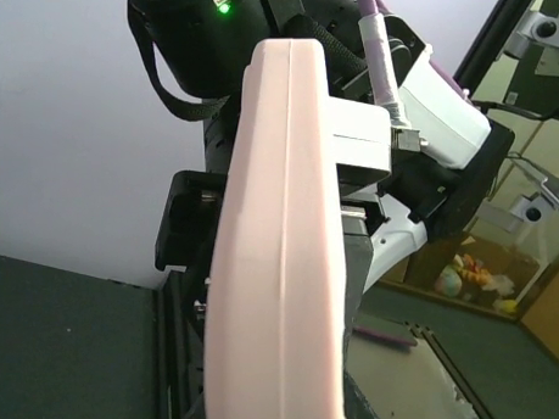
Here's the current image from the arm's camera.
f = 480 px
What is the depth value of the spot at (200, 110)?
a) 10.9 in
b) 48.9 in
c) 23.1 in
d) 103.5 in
a
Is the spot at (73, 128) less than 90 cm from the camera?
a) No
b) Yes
b
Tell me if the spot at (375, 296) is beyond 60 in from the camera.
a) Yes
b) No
a
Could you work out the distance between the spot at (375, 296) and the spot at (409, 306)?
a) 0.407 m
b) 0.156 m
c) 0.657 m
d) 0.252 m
d
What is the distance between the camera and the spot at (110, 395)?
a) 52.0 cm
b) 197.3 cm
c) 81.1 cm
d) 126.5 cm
a
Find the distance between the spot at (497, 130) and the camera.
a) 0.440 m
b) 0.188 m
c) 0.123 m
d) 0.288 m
a
